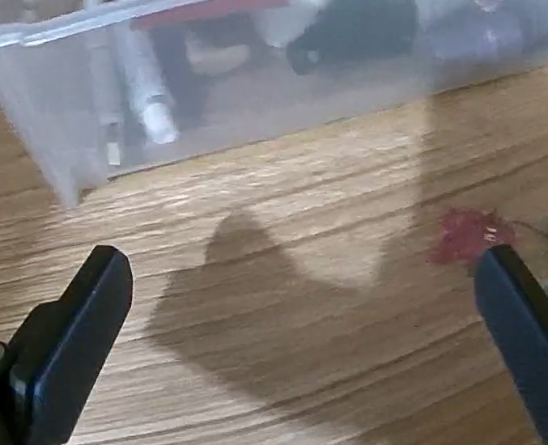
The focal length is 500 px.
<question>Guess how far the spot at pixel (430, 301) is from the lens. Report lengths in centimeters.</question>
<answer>~15.3 cm</answer>
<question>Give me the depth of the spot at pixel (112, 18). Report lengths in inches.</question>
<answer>~4.4 in</answer>
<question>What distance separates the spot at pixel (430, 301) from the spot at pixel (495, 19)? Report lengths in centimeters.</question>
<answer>~10.5 cm</answer>
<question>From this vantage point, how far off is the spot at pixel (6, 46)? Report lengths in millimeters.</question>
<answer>~106 mm</answer>
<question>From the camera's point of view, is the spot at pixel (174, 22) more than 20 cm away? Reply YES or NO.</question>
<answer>NO</answer>
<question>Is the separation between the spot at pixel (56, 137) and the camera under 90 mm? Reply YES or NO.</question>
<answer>NO</answer>
